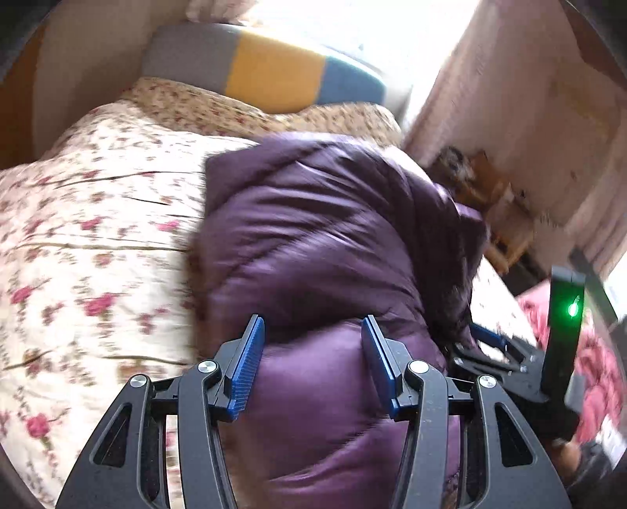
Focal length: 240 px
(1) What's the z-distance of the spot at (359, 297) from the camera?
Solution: 5.1 in
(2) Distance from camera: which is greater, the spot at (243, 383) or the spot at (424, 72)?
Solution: the spot at (424, 72)
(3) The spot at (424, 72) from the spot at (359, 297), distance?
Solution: 63.3 in
